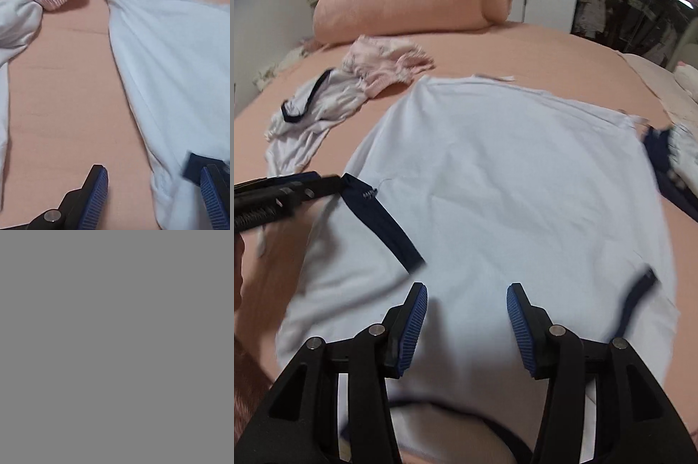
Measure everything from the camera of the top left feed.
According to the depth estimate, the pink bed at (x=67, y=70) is 193 mm from the camera.
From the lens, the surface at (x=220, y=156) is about 153 mm away.
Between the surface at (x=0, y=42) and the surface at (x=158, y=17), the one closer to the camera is the surface at (x=0, y=42).
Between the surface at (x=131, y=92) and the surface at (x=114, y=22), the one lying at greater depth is the surface at (x=114, y=22).
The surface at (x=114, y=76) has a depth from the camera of 198 mm.
